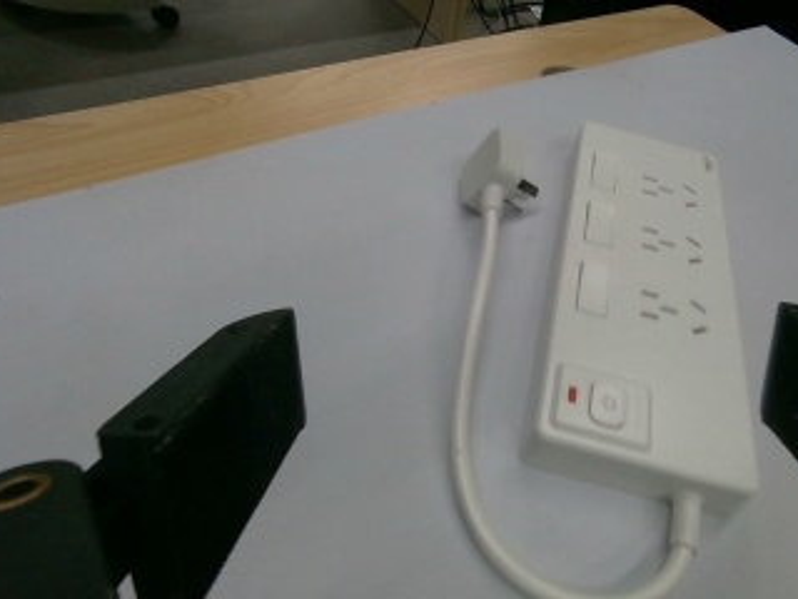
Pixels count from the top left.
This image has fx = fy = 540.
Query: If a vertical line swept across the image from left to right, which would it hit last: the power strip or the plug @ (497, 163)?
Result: the power strip
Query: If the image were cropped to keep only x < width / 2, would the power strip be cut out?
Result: yes
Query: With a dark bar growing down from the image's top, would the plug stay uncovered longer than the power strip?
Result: no
